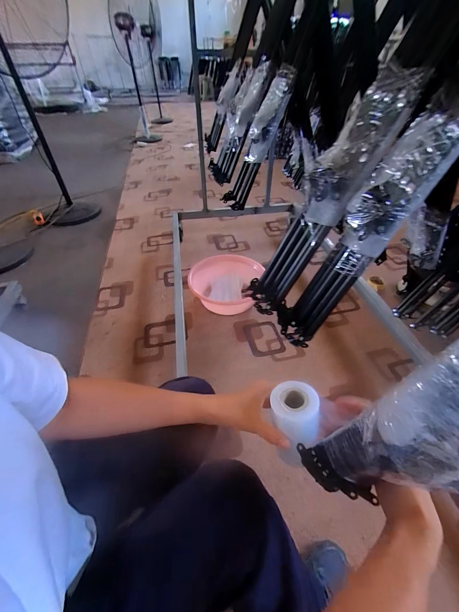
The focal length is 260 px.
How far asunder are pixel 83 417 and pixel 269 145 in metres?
0.592

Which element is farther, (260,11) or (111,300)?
(111,300)

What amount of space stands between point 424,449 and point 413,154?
0.229 metres

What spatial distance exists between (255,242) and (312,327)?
64.18 inches

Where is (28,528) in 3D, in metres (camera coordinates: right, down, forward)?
(-0.138, 0.153, 0.179)

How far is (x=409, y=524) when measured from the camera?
0.244m

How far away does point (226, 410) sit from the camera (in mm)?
343

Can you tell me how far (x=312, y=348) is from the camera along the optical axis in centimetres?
112.4

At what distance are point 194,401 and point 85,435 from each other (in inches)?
5.46

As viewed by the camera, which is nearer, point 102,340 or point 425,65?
point 425,65

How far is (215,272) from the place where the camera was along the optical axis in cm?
126.4

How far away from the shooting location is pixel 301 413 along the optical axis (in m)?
0.293

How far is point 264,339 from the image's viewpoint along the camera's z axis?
3.603 feet

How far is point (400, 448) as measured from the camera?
16.0 centimetres

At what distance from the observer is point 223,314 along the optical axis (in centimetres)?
119.4

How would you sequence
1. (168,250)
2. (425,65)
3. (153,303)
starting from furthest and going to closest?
(168,250) > (153,303) > (425,65)

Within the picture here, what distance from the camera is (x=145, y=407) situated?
342 mm

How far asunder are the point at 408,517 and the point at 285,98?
647 millimetres

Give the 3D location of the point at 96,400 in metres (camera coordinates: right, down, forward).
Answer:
(-0.169, 0.120, 0.330)

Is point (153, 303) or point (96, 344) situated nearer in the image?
point (96, 344)

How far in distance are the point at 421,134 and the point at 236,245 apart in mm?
1403

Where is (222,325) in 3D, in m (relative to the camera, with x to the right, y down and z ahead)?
(-0.029, 0.084, 1.122)

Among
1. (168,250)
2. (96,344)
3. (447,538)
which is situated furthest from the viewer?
(168,250)
